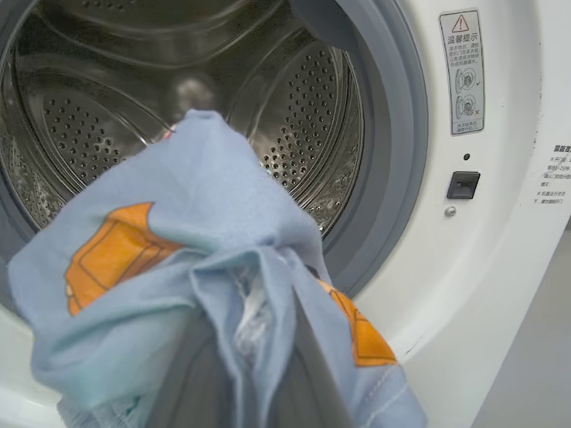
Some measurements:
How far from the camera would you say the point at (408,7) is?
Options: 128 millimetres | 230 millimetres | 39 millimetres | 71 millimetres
230 millimetres
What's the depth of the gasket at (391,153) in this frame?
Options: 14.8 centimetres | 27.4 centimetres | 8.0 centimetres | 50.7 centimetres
27.4 centimetres
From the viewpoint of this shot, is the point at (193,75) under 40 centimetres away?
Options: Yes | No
No
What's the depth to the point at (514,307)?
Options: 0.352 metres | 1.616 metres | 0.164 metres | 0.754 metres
0.352 metres
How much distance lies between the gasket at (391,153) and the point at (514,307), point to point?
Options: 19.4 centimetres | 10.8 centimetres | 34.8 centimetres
19.4 centimetres
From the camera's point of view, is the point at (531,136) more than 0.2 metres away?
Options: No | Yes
Yes
